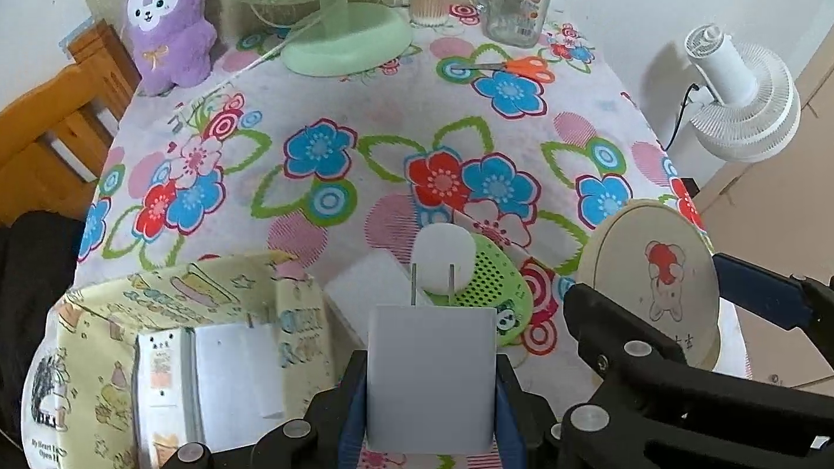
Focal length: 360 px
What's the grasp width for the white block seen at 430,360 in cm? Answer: The width across the white block seen at 430,360 works out to 3.7 cm.
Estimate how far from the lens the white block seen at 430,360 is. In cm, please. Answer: Looking through the camera, the white block seen at 430,360 is about 10.4 cm away.
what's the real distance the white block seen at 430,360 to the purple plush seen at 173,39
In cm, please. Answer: The vector from the white block seen at 430,360 to the purple plush seen at 173,39 has a length of 50.1 cm.
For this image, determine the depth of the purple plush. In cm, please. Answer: Along the camera's viewing axis, the purple plush is 30.8 cm out.
